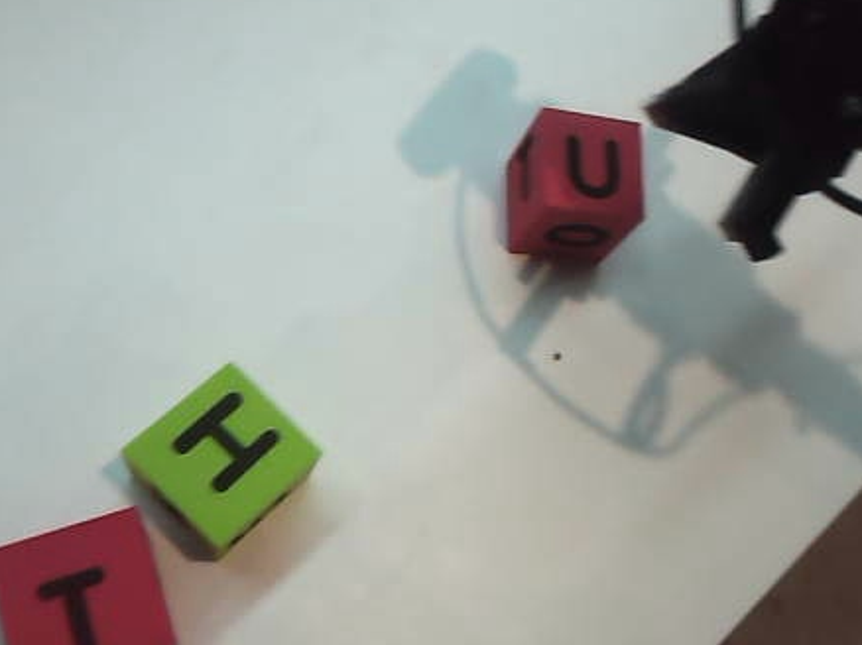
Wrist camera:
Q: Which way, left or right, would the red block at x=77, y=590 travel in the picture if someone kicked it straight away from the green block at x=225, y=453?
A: left
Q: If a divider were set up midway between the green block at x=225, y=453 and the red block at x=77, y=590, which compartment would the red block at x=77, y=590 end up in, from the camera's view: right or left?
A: left
